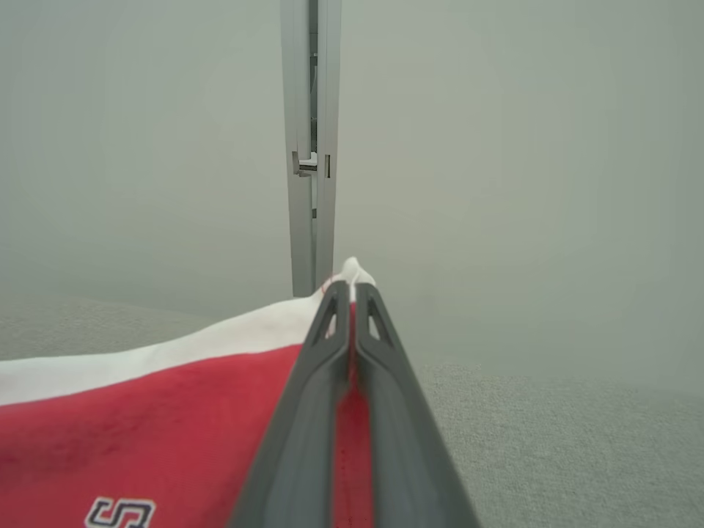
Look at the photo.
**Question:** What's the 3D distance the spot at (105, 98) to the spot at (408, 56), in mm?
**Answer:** 486 millimetres

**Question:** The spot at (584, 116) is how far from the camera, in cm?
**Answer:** 47.5 centimetres

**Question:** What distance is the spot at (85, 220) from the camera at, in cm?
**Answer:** 67.1 centimetres

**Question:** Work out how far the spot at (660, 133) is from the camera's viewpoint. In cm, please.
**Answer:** 46.9 centimetres

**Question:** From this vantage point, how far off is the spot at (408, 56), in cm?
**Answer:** 47.7 centimetres

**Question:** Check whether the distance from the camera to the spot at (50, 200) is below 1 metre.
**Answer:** yes

